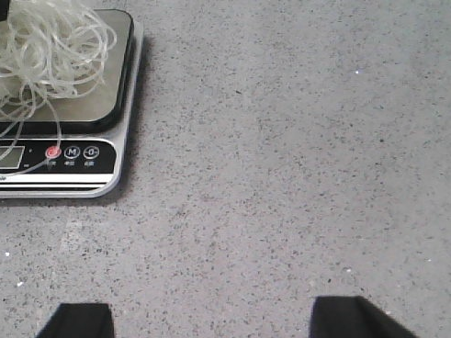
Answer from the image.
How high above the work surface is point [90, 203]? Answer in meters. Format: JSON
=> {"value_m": 0.000}
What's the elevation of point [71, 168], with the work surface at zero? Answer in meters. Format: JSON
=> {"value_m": 0.022}
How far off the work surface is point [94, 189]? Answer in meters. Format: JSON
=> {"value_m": 0.021}
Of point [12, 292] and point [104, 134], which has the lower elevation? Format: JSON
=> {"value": "point [12, 292]"}
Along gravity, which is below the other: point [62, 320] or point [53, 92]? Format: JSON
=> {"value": "point [53, 92]"}
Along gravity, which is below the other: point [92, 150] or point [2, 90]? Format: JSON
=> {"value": "point [92, 150]"}
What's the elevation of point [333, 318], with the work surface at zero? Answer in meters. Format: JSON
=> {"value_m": 0.181}
